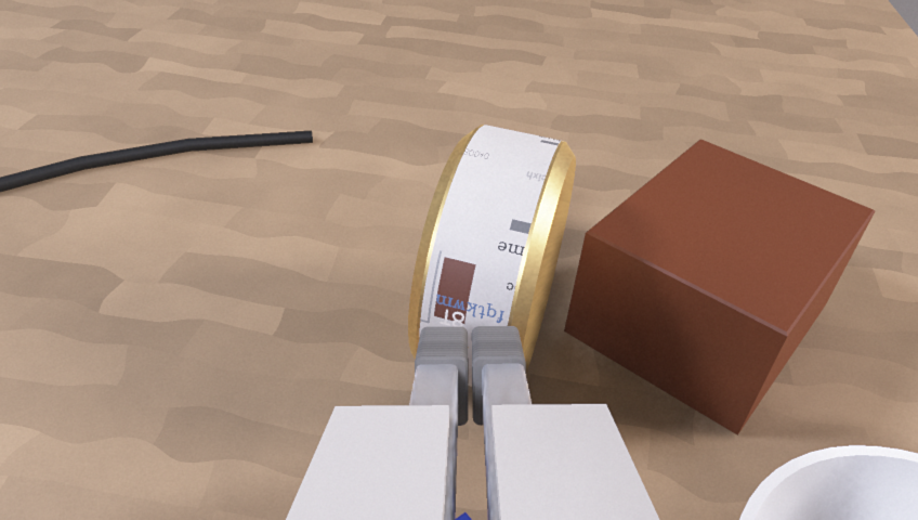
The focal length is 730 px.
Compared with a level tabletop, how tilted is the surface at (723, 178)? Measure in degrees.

0

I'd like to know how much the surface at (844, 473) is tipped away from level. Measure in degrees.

80

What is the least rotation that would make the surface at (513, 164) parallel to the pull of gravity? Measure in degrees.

80

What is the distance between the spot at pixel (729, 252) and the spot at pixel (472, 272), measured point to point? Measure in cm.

9.5

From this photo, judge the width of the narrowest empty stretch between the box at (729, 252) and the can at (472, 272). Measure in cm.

0.9

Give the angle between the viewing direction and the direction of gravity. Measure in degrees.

50

